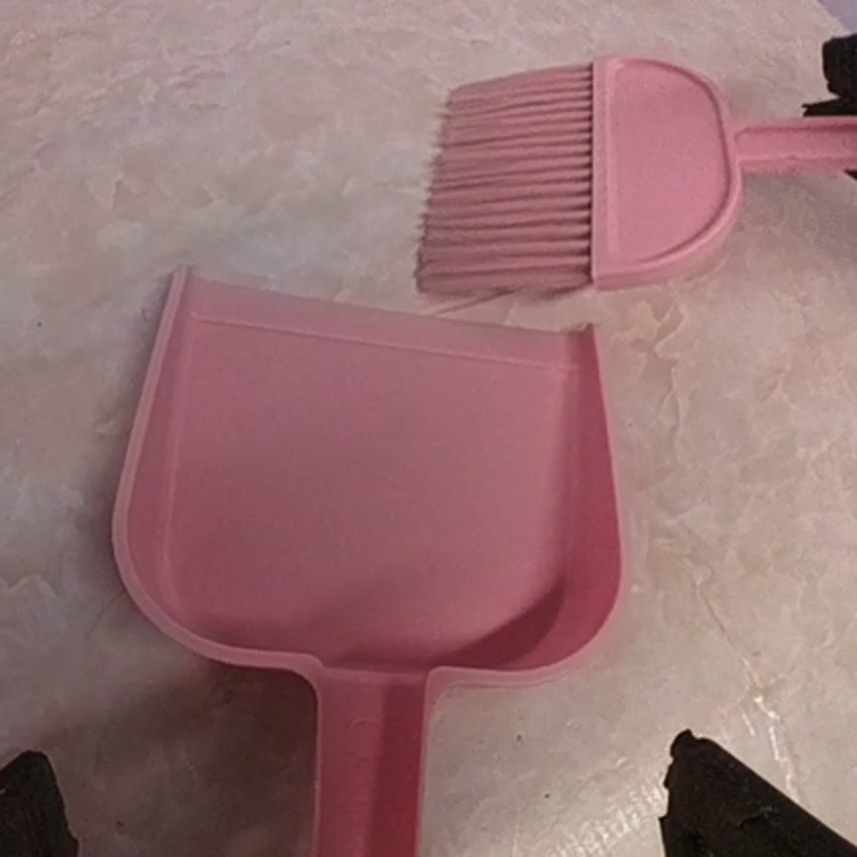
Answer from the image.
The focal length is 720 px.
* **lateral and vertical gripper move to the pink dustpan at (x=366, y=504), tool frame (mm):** right 2, down 24
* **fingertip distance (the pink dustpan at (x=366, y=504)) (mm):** 123
